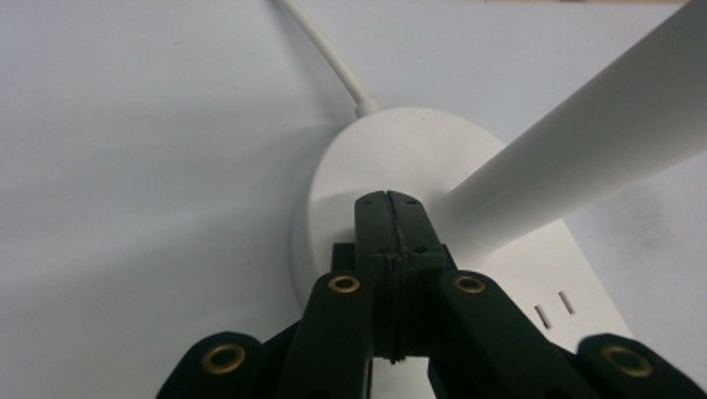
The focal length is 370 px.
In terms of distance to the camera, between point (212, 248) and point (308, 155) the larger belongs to point (308, 155).
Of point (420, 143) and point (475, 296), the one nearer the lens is point (475, 296).
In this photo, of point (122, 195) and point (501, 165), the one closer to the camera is point (501, 165).
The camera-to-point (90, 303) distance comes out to 0.11 meters.
